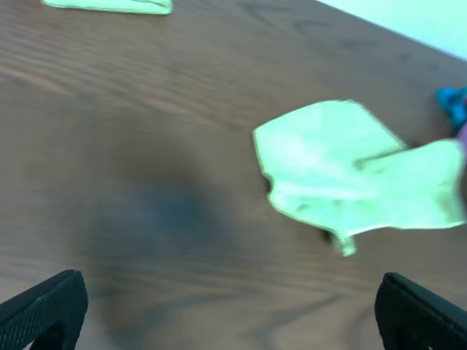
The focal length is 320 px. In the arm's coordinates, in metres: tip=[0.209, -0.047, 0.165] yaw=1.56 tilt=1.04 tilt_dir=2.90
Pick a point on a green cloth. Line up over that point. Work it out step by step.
Green cloth: pixel (356, 185)
Spot straight below the gripper: (140, 331)
Error right in the image ≈ 0.224 m
Error up in the image ≈ 0.161 m
Image right, in the arm's axes = (cos(yaw), sin(yaw)) = (cos(1.56), sin(1.56)) = (0.011, 1.000)
Image up, in the arm's axes = (-sin(yaw), cos(yaw)) = (-1.000, 0.011)
Move = error right × image right + error up × image up = 0.224 × (0.011, 1.000) + 0.161 × (-1.000, 0.011) = (-0.159, 0.226) m
New position = tip + move = (0.209, -0.047) + (-0.159, 0.226) = (0.050, 0.179) m
Distance to move = √((-0.159)² + 0.226²) = 0.276 m
Lined up to begin with (within 0.02 m)? 0.276 ≥ 0.02, so no
